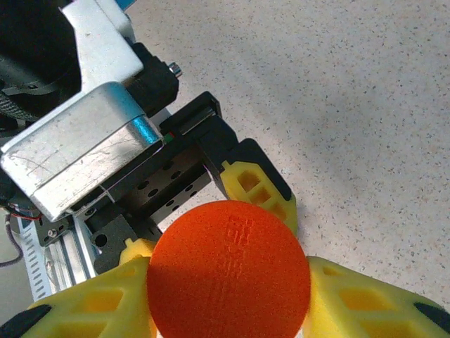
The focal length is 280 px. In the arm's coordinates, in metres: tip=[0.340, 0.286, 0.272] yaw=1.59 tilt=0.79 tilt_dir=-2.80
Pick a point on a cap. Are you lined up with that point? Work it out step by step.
Cap: pixel (228, 274)
Spot straight below the gripper: (230, 274)
Gap right in the picture ~ 0.004 m
Gap up in the picture ~ 0.001 m
Picture right, in the arm's axes = (cos(yaw), sin(yaw)) = (cos(1.59), sin(1.59)) = (-0.019, 1.000)
Picture up, in the arm's axes = (-sin(yaw), cos(yaw)) = (-1.000, -0.019)
Move = gap right * picture right + gap up * picture up = 0.004 * (-0.019, 1.000) + 0.001 * (-1.000, -0.019) = (-0.001, 0.004) m
Goal = tip + move = (0.340, 0.286) + (-0.001, 0.004) = (0.339, 0.290) m
Distance to move = sqrt((-0.001)**2 + 0.004**2) = 0.004 m
Lined up (within 0.02 m)? 0.004 < 0.02, so yes
